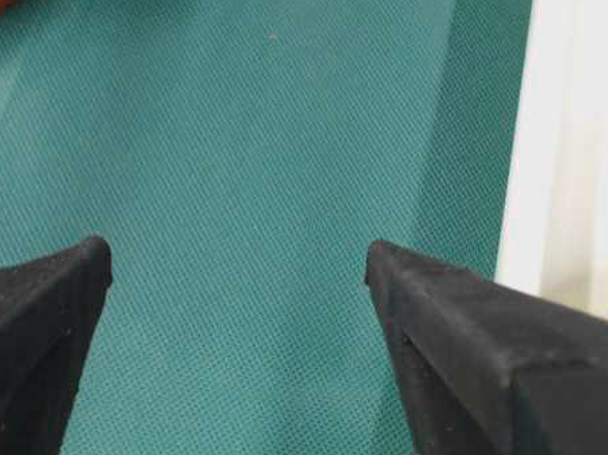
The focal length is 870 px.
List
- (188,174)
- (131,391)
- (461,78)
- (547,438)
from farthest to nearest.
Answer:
1. (461,78)
2. (188,174)
3. (131,391)
4. (547,438)

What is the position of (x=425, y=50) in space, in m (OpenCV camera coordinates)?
(0.037, -0.054, 0.267)

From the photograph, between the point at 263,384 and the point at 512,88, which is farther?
the point at 512,88

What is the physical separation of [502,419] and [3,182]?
6.90 inches

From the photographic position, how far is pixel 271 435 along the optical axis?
225 millimetres

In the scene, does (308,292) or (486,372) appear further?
(308,292)

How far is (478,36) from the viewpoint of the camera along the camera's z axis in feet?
0.89

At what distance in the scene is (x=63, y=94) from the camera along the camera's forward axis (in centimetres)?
24.4

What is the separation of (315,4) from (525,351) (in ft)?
0.62

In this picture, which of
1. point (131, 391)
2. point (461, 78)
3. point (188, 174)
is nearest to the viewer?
point (131, 391)

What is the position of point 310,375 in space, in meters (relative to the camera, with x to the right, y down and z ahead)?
(0.002, 0.039, 0.231)

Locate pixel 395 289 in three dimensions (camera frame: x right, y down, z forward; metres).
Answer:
(0.014, 0.010, 0.138)

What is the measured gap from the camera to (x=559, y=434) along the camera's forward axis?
0.08 metres

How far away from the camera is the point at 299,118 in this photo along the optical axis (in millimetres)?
253

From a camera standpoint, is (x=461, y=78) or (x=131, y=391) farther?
(x=461, y=78)

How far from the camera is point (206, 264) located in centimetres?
23.6

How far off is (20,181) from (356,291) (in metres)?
0.10

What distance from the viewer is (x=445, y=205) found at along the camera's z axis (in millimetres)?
252

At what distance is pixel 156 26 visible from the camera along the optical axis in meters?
0.26

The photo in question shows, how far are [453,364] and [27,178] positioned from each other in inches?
6.23

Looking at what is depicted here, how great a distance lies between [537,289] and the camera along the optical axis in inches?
7.92

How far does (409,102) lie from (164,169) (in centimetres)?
7.5

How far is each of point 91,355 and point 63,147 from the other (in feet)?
0.19
